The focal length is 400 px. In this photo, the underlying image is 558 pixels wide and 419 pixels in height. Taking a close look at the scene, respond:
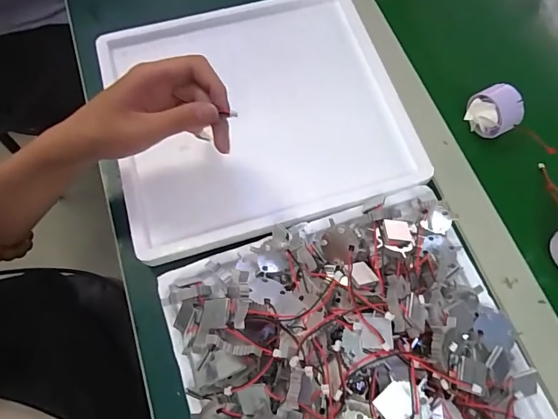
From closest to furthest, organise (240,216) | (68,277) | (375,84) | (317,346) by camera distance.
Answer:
(317,346) < (240,216) < (375,84) < (68,277)

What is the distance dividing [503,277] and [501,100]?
0.556 feet

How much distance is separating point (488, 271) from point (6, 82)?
2.429 feet

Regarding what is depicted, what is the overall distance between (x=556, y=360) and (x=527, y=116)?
3.728 feet

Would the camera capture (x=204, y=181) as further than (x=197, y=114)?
Yes

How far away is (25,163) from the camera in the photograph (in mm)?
313

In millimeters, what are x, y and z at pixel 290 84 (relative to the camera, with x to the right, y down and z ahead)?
(13, -134, 432)

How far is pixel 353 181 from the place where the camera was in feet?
1.231

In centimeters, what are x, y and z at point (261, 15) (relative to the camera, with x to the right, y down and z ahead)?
(-1.9, -21.4, 44.7)

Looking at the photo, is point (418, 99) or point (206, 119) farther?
point (418, 99)

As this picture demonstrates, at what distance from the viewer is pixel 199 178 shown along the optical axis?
15.00 inches

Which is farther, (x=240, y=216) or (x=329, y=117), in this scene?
(x=329, y=117)

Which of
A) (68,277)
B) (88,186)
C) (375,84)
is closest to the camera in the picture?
(375,84)

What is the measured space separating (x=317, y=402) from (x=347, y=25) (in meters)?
0.374

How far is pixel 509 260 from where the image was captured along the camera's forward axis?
35.2 cm

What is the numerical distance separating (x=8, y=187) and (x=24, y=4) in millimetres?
454

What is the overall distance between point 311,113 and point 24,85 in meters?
0.518

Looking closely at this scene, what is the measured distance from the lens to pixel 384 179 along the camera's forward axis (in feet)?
1.209

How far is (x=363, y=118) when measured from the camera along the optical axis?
0.407 m

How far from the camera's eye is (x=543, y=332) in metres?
0.330

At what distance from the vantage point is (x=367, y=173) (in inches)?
14.85

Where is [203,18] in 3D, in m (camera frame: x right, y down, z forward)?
(-0.080, -0.203, 0.435)

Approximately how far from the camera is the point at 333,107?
41.9 centimetres
